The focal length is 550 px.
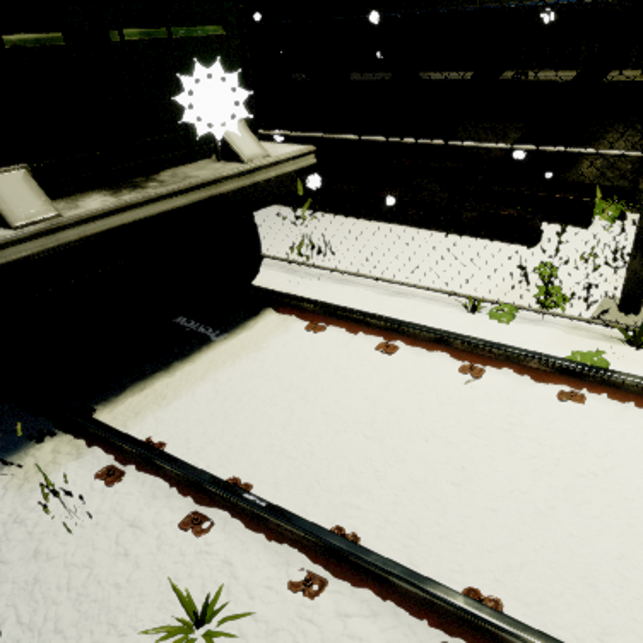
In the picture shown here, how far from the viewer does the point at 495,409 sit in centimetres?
356

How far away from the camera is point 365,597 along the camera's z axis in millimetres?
2368

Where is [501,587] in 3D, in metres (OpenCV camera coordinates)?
(0.83, 1.22, 2.39)

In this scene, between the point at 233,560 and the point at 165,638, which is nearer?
the point at 165,638

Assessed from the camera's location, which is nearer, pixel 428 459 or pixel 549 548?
pixel 549 548

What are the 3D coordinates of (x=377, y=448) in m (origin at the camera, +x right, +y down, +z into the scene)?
(0.35, 0.80, 3.33)

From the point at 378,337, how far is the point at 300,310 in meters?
0.84

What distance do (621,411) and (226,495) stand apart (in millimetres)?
2545

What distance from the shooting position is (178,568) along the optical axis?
2631 millimetres

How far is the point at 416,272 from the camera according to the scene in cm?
618

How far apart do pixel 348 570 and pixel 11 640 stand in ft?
5.16

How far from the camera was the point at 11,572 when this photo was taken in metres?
2.77

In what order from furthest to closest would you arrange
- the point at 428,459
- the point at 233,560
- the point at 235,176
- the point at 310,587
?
the point at 235,176
the point at 428,459
the point at 233,560
the point at 310,587

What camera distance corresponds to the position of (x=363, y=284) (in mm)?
5735

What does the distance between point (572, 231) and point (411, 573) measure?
6.00 m

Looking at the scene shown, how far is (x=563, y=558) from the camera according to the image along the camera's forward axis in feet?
8.31

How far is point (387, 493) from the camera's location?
2963 mm

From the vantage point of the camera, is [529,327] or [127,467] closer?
[127,467]

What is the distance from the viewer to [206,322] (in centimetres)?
500

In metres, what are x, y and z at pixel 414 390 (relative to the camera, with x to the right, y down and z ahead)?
(0.67, 0.50, 3.83)

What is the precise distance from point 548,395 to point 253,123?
10.1 ft

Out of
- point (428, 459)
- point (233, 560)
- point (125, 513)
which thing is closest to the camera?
point (233, 560)

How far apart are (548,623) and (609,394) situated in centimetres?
184
